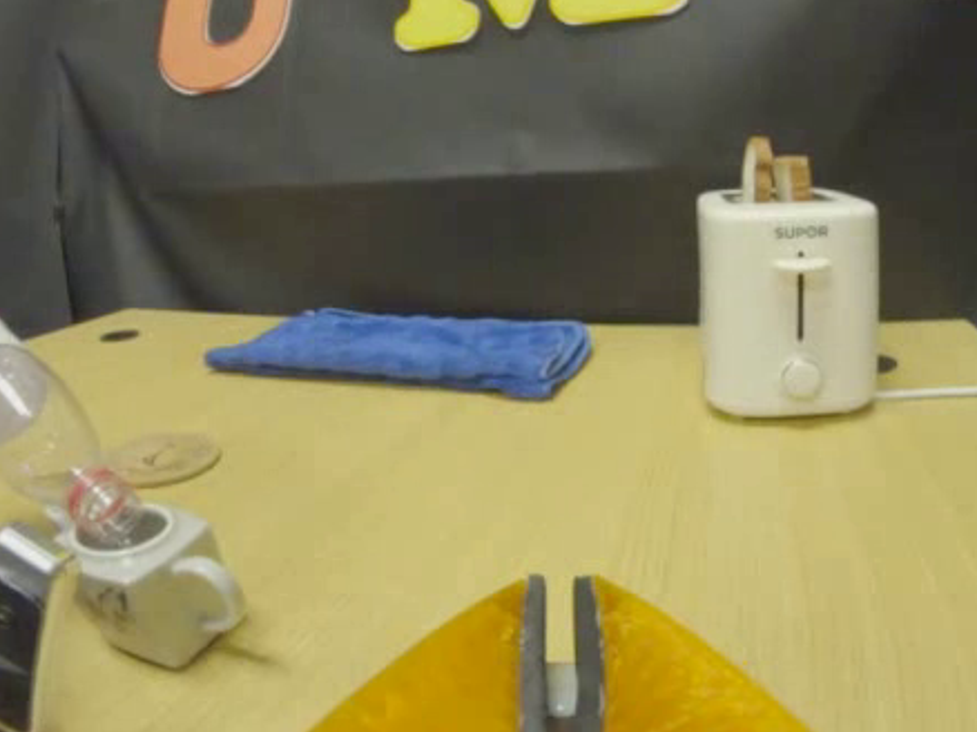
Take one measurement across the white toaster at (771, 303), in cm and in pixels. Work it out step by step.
True span ≈ 11.7 cm
Endpoints: (701, 303), (875, 303)
Span in pixels = 875 - 701 = 174 px
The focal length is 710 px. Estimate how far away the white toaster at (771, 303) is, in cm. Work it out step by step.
Depth = focal length * true span / span in pixels = 710 * 11.7 / 174 = 47.7 cm
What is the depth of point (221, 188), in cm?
85.8
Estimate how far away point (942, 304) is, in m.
0.64
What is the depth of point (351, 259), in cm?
82.2
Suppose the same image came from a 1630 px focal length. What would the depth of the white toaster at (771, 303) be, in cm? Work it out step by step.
Depth = focal length * true span / span in pixels = 1630 * 11.7 / 174 = 109.6 cm
